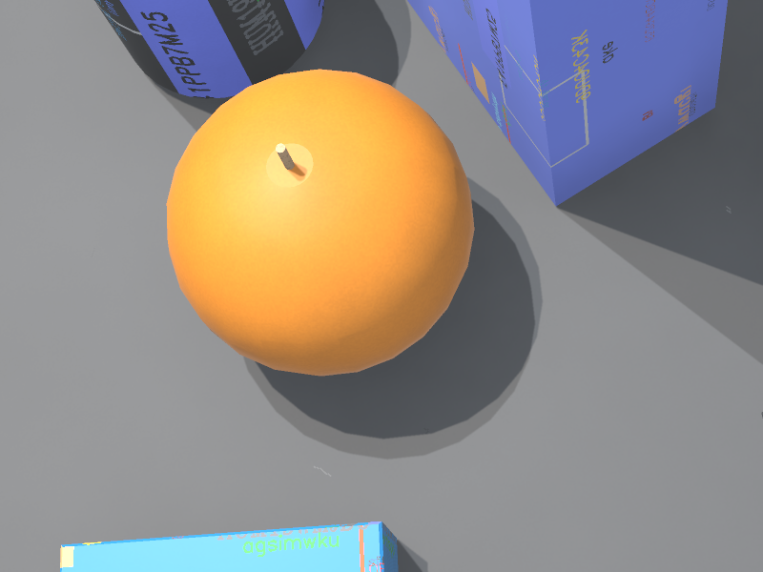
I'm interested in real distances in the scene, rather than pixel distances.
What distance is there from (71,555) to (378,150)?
0.138 meters

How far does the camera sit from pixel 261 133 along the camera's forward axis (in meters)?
0.368

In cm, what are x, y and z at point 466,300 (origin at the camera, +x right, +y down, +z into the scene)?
(2.5, 0.4, 42.5)

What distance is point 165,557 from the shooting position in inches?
15.17

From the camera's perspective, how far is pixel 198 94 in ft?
1.488

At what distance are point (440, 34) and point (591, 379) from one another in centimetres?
11.6

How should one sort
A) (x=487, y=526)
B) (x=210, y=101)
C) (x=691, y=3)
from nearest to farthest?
1. (x=691, y=3)
2. (x=487, y=526)
3. (x=210, y=101)

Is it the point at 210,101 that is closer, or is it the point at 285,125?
the point at 285,125

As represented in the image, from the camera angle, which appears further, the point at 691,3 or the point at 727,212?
the point at 727,212

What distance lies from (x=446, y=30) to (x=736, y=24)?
0.090 meters

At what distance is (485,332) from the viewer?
0.421 m

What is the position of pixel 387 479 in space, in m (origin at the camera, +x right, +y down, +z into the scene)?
(0.002, 0.055, 0.411)

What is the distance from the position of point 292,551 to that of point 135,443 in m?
0.071

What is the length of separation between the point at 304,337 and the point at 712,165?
13.9cm

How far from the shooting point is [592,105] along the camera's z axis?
15.10 inches

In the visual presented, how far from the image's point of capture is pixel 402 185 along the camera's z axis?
36.4cm

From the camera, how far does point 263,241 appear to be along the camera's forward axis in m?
0.360

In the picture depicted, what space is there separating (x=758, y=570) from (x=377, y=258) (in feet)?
0.438

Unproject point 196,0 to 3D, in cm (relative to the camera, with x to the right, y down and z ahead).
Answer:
(-5.1, -7.9, 40.2)

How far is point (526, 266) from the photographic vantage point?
42.5 cm

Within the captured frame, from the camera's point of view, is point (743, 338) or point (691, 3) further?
point (743, 338)

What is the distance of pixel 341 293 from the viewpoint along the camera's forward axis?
1.187 feet

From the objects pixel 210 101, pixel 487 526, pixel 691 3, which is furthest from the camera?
pixel 210 101
